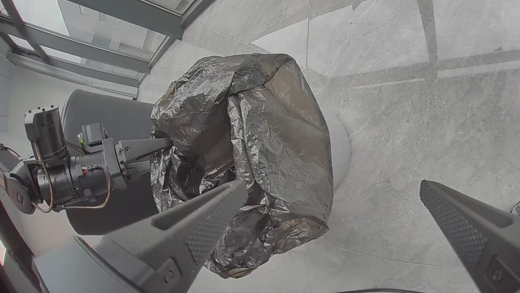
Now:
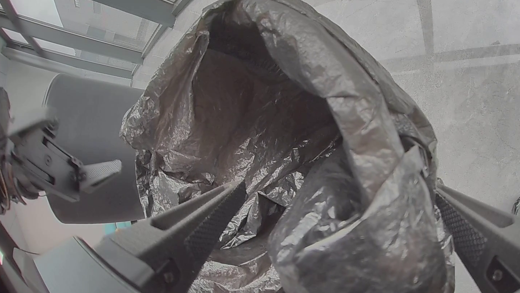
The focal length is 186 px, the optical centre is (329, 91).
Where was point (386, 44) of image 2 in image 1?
[393, 67]
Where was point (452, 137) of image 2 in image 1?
[453, 152]
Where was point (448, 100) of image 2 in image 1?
[449, 119]
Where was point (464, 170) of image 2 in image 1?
[464, 182]
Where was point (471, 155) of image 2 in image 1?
[470, 168]
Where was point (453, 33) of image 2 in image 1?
[455, 57]
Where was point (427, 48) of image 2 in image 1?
[431, 71]
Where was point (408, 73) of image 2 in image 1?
[413, 94]
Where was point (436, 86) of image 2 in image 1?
[438, 107]
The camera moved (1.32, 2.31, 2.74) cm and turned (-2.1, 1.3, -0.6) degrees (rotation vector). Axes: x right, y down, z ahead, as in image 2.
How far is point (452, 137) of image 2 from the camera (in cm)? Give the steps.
Same point in image 1: (453, 152)
Lens distortion: too large to triangulate
Estimated depth ≈ 22.5 cm
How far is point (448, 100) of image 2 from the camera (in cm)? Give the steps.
Same point in image 1: (449, 119)
Lens distortion: too large to triangulate
Estimated depth ≈ 23.6 cm
